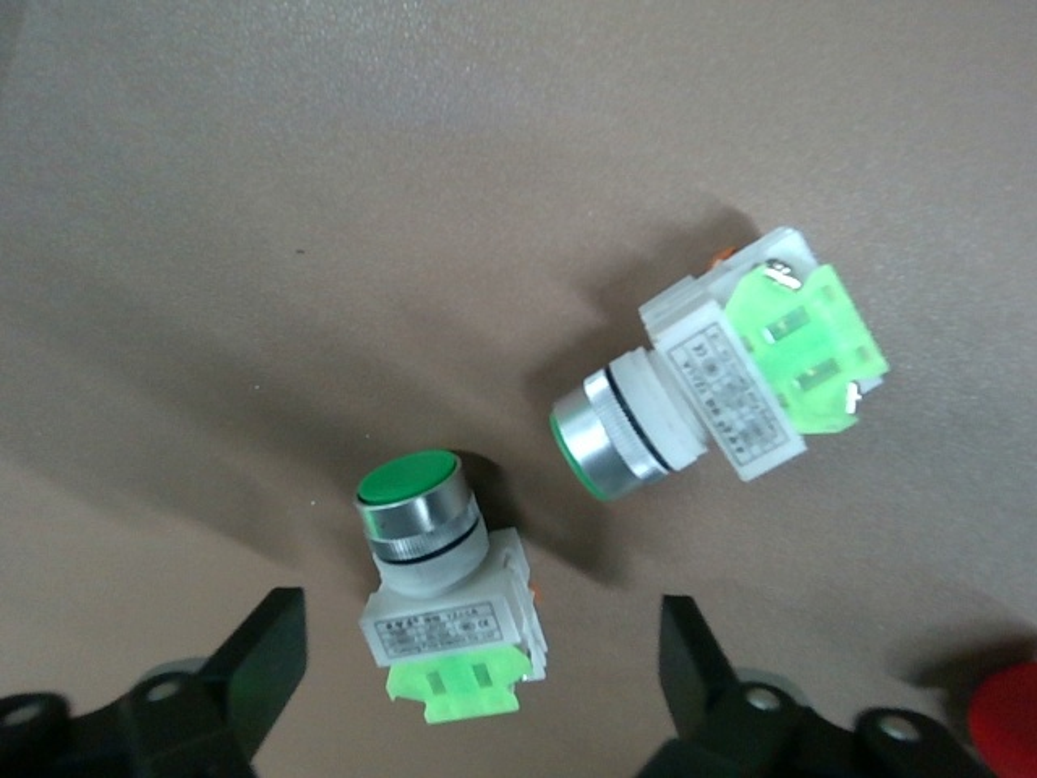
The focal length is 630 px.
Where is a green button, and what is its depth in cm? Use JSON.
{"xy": [409, 477], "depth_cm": 14.8}
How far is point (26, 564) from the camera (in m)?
0.186
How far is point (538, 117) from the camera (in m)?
0.134
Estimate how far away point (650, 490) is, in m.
0.162
